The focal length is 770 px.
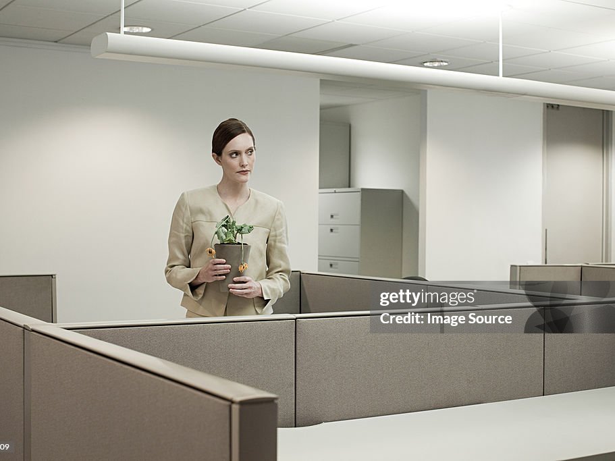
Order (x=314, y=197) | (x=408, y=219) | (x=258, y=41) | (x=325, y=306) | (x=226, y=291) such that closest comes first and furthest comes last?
(x=226, y=291)
(x=325, y=306)
(x=258, y=41)
(x=314, y=197)
(x=408, y=219)

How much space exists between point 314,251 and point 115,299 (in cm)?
172

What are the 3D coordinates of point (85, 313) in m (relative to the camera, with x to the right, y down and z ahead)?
(-1.64, 0.61, 5.70)

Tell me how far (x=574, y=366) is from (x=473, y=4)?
255cm

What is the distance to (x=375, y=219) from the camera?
784 cm

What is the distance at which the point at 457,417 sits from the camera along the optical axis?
2.07m

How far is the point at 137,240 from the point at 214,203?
11.2 feet

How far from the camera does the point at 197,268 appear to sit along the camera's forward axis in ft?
8.41

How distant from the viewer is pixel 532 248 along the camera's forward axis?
25.4ft

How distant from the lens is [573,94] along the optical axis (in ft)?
12.9

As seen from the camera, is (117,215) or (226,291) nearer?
(226,291)

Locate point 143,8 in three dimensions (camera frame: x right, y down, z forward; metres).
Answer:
(-0.96, -1.30, 4.53)

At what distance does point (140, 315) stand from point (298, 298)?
209 centimetres

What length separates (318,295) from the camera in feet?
13.1

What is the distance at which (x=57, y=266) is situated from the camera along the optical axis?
5.60 metres

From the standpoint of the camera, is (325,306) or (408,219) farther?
(408,219)

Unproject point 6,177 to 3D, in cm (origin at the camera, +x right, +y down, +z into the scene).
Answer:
(-213, -37, 545)

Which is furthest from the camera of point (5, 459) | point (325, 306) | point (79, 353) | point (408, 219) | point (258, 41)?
point (408, 219)

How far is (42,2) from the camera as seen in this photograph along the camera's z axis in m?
4.45

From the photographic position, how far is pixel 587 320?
8.11 ft

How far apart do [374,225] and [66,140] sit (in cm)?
337

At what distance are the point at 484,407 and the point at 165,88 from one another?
14.3 feet

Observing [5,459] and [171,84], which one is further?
[171,84]
